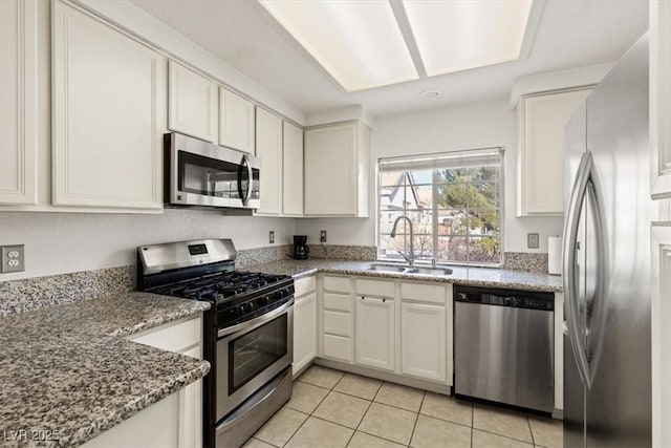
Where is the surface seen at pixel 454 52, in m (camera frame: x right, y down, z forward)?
(0.82, -1.18, 2.11)

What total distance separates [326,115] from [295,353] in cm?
219

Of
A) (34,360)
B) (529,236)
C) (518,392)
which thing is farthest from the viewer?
(529,236)

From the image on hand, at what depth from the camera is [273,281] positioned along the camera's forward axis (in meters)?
2.10

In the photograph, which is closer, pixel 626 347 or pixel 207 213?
pixel 626 347

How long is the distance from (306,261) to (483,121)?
2.13 metres

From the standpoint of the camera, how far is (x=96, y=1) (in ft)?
4.63

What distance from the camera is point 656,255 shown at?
57 cm

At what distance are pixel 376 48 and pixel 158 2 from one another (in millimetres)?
1308

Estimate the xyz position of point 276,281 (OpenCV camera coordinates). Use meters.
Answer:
(-0.41, 0.40, 2.11)

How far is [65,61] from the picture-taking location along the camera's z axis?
51.3 inches

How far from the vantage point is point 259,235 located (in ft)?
9.78

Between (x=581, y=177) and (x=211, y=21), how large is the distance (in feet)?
6.39

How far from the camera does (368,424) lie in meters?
1.98

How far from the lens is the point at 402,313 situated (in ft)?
7.91

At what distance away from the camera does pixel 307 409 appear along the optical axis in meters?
2.13

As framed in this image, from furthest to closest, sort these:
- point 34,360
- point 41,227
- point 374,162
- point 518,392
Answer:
point 374,162, point 518,392, point 41,227, point 34,360

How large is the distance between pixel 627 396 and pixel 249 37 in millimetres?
2316

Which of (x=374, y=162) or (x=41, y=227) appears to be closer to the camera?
(x=41, y=227)

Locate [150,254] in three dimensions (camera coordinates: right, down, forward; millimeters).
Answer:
(-1130, 186, 1872)

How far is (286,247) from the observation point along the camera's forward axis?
11.0 ft

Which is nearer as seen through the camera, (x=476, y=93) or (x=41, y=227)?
(x=41, y=227)

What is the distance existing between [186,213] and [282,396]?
147 centimetres
